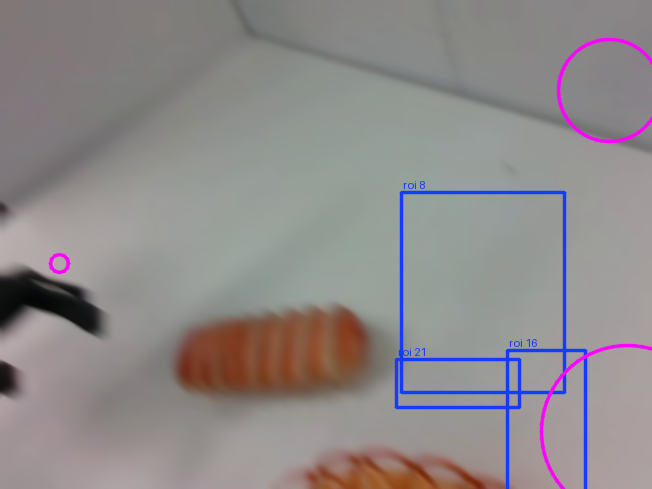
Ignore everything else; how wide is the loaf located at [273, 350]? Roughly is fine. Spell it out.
Fifty-four millimetres
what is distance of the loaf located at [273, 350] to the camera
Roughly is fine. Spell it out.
Four hundred one millimetres
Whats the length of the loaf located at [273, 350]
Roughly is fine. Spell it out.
One hundred thirty-four millimetres
